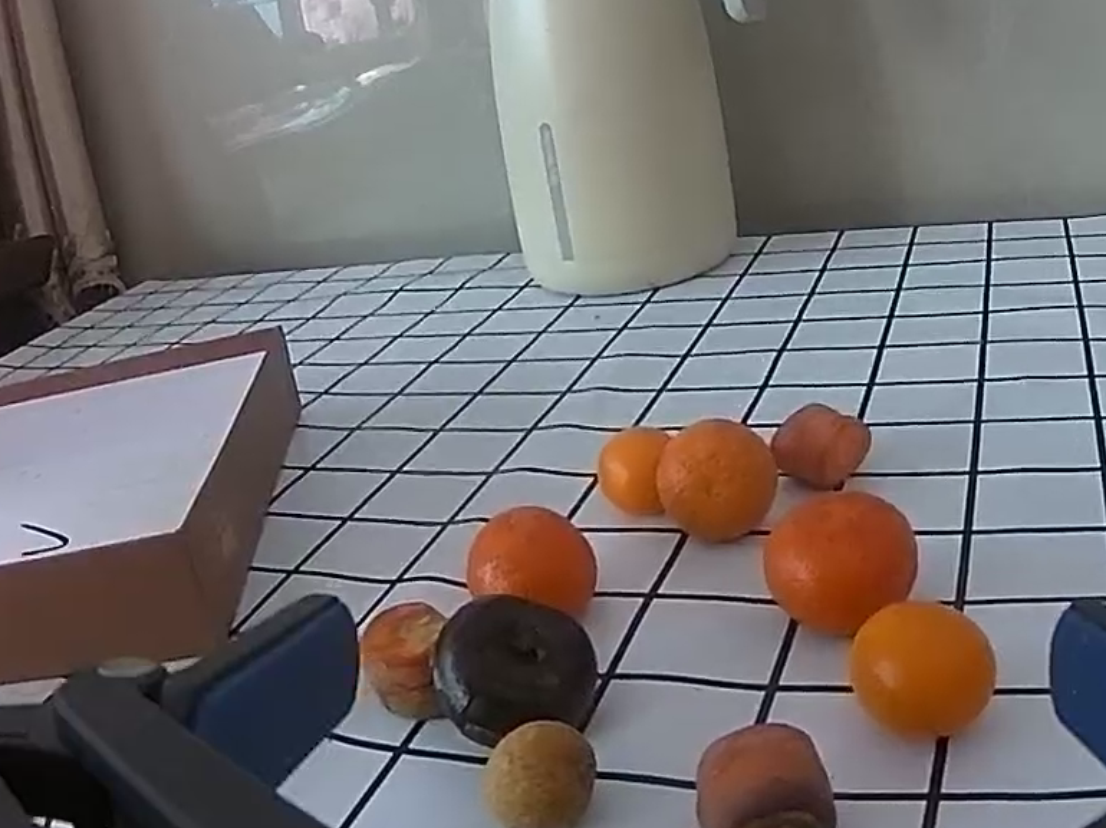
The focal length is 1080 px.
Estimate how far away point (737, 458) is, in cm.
34.3
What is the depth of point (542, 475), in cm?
42.2
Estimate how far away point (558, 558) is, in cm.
31.1
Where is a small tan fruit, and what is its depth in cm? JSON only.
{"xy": [542, 777], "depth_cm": 23.0}
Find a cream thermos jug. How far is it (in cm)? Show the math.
Position in the image: (609, 69)
Edges: (493, 67), (707, 43)
Size in pixels = √((707 - 493)² + (67 - 43)²) = 215 px
True size ≈ 12.5 cm
Distance from the camera = focal length × true size / size in pixels = 1080 × 12.5 / 215 = 62.8 cm
